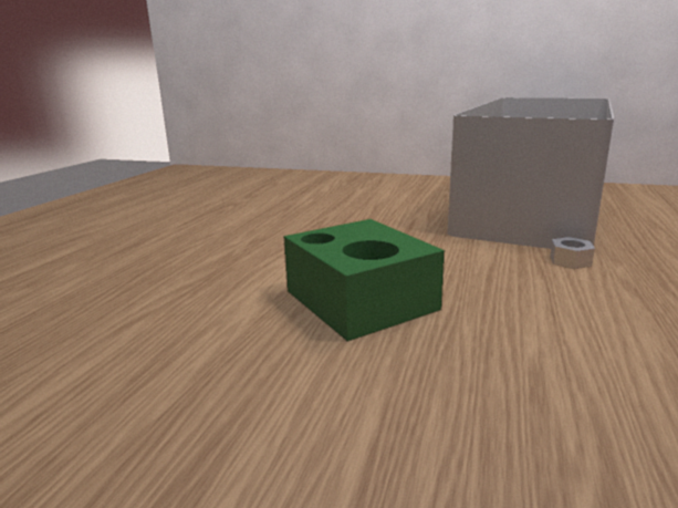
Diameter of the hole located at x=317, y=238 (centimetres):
3.1 centimetres
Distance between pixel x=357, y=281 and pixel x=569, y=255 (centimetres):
26.1 centimetres
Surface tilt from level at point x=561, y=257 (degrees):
90 degrees
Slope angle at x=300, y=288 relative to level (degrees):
90 degrees
